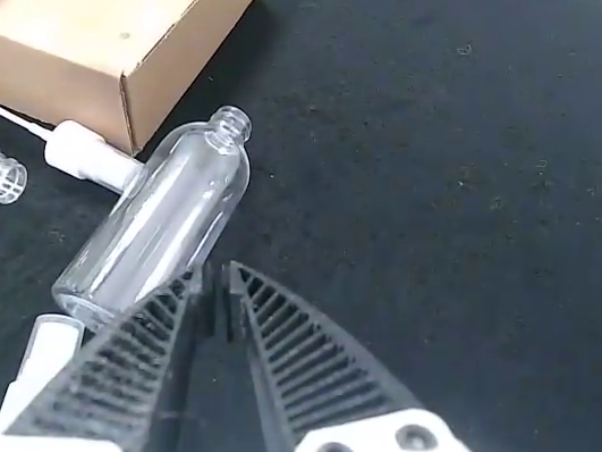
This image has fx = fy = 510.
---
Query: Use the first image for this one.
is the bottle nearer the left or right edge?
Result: left
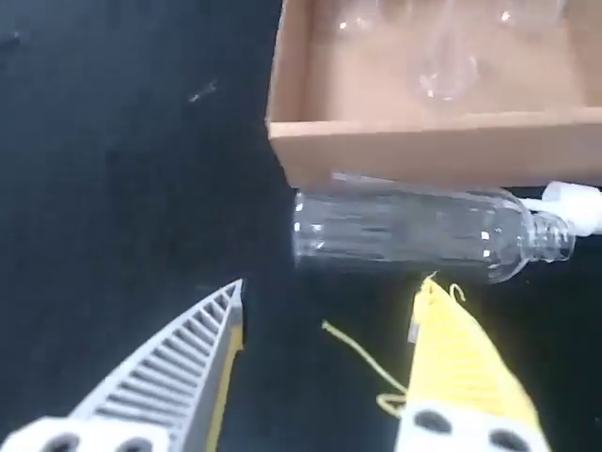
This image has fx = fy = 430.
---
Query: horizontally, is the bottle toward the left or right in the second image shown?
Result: right
